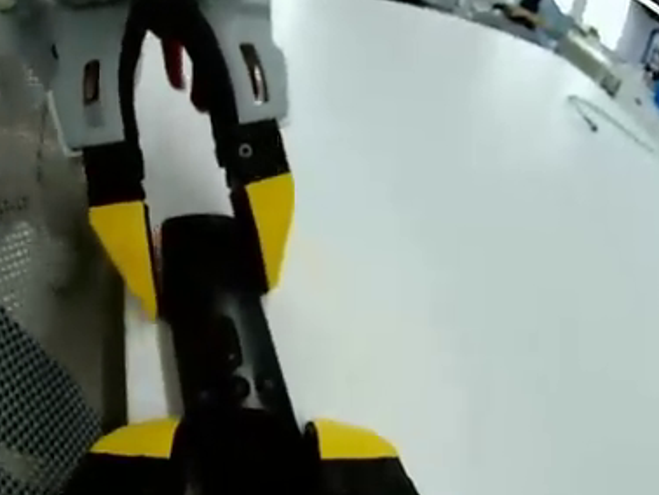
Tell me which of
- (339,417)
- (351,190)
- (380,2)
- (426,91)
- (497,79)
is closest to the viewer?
(339,417)

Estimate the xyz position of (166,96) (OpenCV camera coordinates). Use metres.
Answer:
(-0.120, -0.117, 0.246)

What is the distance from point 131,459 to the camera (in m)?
0.069

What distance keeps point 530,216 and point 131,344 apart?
0.264m

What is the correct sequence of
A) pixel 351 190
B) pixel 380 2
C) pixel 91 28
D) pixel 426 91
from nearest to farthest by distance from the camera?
pixel 91 28 → pixel 351 190 → pixel 426 91 → pixel 380 2

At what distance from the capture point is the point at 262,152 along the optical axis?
0.426 ft

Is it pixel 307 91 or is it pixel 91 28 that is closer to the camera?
pixel 91 28

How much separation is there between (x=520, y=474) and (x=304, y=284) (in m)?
0.138

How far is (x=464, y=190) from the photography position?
24.3 cm

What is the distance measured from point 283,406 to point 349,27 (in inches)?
19.45

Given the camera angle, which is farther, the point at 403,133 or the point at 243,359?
the point at 403,133

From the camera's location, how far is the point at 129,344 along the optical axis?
12.4cm

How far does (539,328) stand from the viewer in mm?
182

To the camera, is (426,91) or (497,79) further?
(497,79)

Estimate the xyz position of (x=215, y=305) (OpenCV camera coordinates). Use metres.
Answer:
(-0.041, 0.021, 0.127)

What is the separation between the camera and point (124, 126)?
0.351 ft

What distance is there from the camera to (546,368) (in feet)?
0.545

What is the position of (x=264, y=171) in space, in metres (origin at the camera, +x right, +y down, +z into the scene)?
(-0.023, -0.028, 0.131)

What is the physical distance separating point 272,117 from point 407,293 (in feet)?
0.334

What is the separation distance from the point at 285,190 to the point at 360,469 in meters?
0.097

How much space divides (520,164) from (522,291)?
5.86 inches

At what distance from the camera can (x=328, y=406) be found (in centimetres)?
13.3

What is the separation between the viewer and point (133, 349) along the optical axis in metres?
0.124
